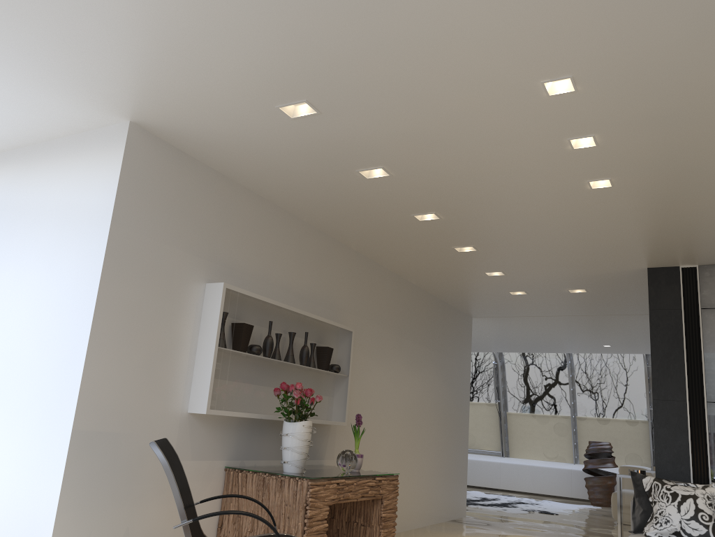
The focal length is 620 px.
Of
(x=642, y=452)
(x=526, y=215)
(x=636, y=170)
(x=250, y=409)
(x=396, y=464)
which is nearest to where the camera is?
(x=636, y=170)

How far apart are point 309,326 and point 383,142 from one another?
1.99 metres

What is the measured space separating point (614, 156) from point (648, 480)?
2970 mm

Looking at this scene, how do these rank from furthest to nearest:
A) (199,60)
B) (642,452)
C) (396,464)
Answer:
(642,452)
(396,464)
(199,60)

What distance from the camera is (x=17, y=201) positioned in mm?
4400

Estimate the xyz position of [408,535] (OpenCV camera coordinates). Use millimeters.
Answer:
(563, 2965, 6891)

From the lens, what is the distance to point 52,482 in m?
3.48

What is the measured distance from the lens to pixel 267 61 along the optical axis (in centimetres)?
321

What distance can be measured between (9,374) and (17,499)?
0.79 metres

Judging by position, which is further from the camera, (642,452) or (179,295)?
(642,452)

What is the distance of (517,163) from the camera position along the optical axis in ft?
13.7

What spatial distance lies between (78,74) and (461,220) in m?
3.16

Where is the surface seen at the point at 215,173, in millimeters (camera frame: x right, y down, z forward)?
(-1073, -715, 4677)

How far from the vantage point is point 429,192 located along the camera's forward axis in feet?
15.7

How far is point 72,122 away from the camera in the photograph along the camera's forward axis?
408cm

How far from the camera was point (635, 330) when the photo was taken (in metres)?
9.57

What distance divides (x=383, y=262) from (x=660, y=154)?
3.47 metres

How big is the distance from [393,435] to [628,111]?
4.68m

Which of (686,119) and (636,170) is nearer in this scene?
(686,119)

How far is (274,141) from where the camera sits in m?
4.12

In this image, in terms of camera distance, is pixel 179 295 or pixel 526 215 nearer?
pixel 179 295

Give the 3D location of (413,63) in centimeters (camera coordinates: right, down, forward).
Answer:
(28, -103, 313)

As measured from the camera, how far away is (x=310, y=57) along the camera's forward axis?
3.15m
